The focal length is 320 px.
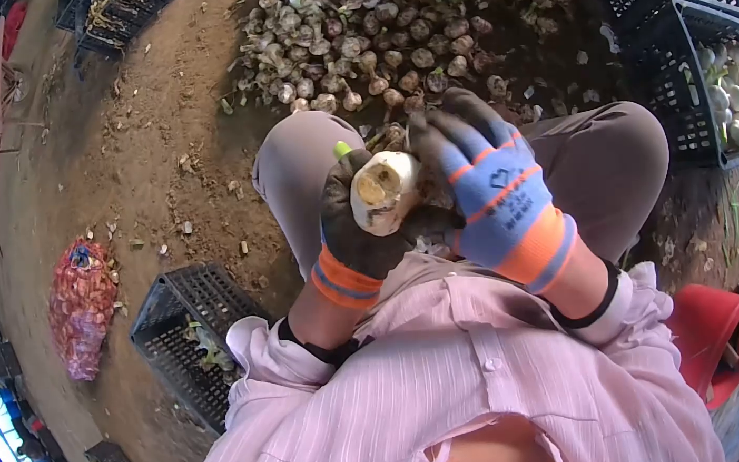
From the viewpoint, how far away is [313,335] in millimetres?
294

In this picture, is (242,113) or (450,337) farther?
(242,113)

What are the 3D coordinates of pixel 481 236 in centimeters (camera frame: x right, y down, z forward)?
(7.3, 0.4, 20.1)

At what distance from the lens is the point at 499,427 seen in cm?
17.9

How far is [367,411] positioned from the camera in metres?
0.208

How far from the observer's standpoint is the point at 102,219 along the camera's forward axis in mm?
986

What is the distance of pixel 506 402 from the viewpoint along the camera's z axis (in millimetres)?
163

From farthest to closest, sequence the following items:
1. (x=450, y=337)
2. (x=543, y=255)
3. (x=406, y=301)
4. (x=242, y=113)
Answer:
1. (x=242, y=113)
2. (x=406, y=301)
3. (x=450, y=337)
4. (x=543, y=255)

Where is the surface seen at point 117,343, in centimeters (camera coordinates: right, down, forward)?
(-107.4, 52.9, 102.2)

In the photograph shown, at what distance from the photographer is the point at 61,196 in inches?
41.36

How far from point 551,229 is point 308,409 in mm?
219

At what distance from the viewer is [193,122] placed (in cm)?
81.7

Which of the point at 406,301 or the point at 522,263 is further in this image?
the point at 406,301

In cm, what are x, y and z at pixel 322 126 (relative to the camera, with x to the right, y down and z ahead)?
(-5.0, -11.1, 32.9)

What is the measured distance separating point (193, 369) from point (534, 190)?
952mm

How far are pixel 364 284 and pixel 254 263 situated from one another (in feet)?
2.086

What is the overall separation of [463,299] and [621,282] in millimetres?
162

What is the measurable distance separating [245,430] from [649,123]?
0.479 metres

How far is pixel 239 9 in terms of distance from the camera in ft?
2.483

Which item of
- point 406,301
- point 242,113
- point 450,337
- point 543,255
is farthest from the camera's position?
point 242,113

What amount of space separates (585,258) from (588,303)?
38 millimetres

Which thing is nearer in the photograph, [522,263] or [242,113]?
[522,263]

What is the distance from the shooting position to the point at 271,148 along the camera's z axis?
33.6 cm
